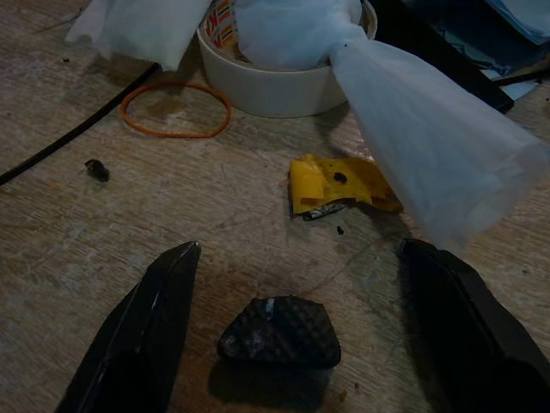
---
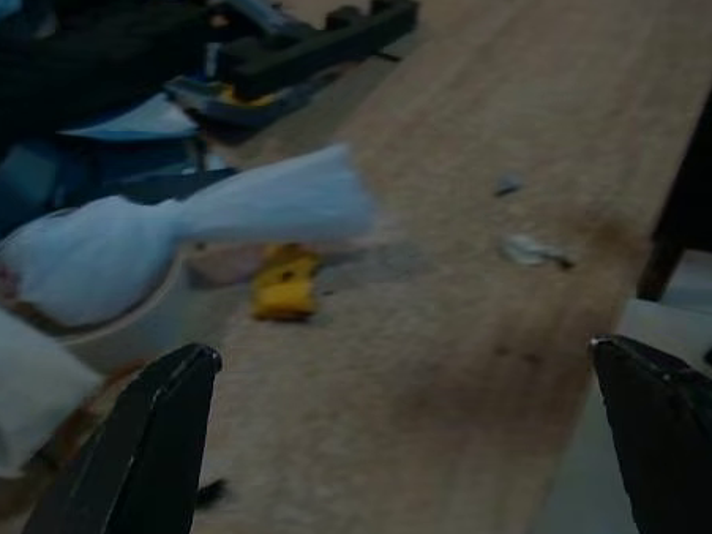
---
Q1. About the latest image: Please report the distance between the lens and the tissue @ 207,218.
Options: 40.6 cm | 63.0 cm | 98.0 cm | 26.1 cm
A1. 26.1 cm

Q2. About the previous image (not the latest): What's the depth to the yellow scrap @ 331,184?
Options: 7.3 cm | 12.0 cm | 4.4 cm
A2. 12.0 cm

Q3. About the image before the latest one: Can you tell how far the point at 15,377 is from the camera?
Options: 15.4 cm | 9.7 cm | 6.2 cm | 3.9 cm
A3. 9.7 cm

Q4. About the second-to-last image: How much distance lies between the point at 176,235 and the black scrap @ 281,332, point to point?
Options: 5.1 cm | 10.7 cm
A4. 5.1 cm

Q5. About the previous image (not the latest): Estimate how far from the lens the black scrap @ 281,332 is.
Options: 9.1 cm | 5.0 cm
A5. 9.1 cm

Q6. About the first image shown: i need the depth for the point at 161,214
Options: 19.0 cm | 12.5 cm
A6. 12.5 cm

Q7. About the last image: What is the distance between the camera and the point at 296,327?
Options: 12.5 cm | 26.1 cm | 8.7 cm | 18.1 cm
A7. 26.1 cm

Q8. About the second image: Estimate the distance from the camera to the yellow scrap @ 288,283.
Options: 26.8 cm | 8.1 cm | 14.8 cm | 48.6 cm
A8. 26.8 cm

